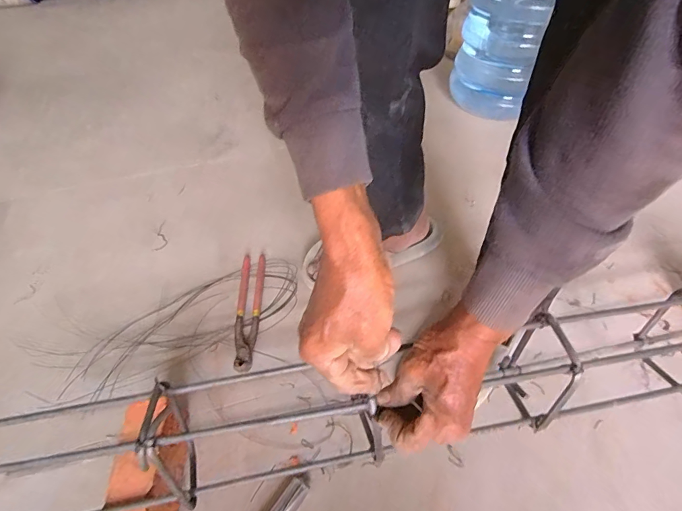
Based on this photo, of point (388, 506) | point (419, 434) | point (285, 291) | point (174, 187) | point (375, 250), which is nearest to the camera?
point (375, 250)

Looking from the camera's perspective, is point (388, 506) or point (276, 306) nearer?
point (388, 506)

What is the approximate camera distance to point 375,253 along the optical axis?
26.8cm

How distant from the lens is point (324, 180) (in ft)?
0.85

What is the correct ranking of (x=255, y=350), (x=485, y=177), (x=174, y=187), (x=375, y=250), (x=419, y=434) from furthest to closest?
1. (x=485, y=177)
2. (x=174, y=187)
3. (x=255, y=350)
4. (x=419, y=434)
5. (x=375, y=250)

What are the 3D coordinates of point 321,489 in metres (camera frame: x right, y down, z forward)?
(-0.026, 0.299, 0.503)

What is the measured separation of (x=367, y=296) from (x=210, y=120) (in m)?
0.93

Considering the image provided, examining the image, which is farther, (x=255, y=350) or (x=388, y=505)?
(x=255, y=350)

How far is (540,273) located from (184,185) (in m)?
0.80

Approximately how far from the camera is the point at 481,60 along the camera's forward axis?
994 millimetres

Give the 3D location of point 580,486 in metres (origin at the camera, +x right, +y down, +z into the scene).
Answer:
(0.301, 0.292, 0.510)

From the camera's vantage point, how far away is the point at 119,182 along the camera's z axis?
88.3cm

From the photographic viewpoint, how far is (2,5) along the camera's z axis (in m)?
1.45

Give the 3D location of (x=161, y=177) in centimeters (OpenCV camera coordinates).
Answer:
(-41.6, -18.2, 89.6)

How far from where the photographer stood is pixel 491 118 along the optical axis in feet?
3.37

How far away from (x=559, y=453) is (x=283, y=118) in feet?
1.82

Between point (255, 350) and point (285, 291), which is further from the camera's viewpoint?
point (285, 291)

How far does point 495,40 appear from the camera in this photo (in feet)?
3.12

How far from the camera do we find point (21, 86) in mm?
1112

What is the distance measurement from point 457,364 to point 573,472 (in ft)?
1.16

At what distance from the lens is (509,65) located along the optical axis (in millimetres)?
959

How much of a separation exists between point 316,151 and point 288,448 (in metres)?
0.43

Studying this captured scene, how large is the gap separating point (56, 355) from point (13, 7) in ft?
5.25
